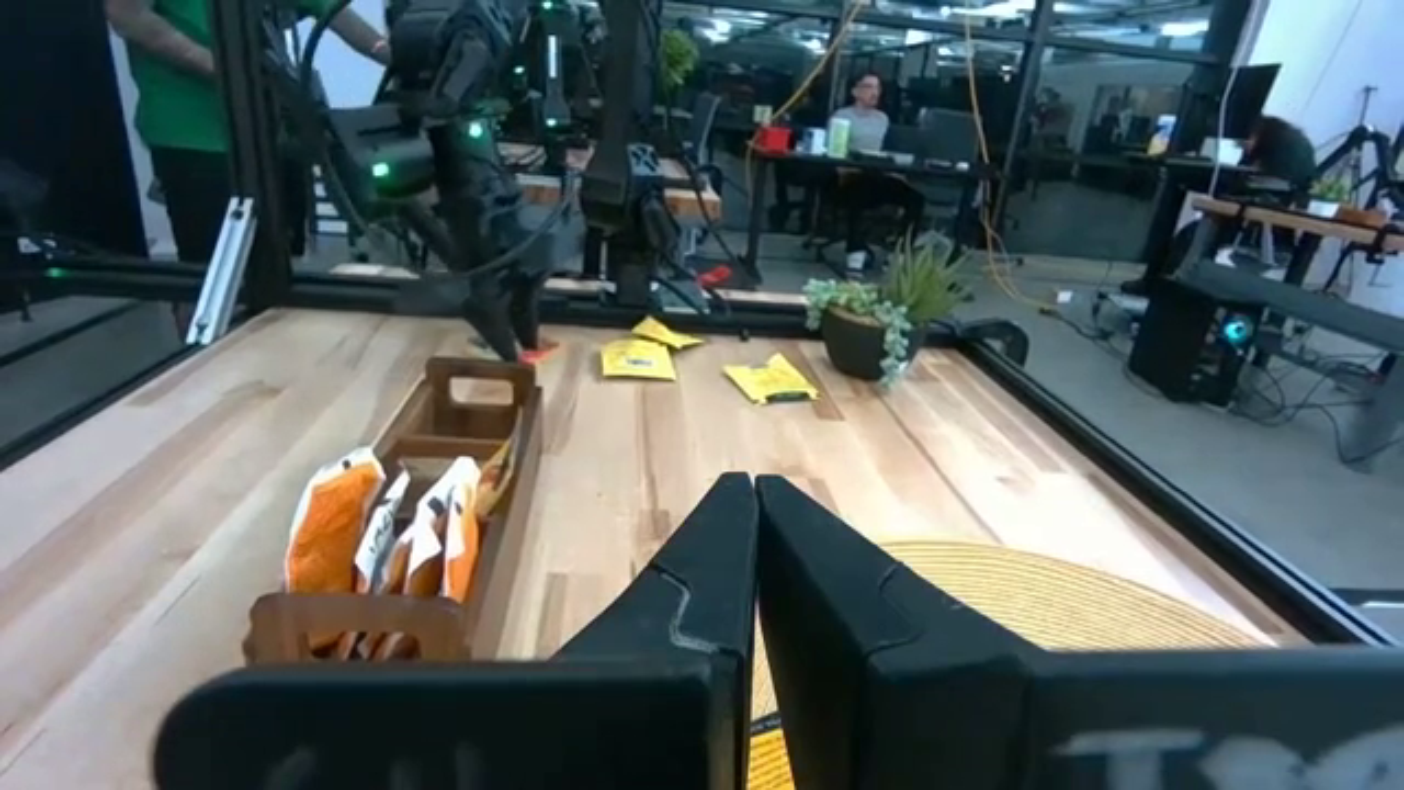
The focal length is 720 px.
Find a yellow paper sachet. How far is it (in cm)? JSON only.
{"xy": [630, 358], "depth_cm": 65.2}
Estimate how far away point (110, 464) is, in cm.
42.8
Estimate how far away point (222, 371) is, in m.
0.567
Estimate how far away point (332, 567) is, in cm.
26.9
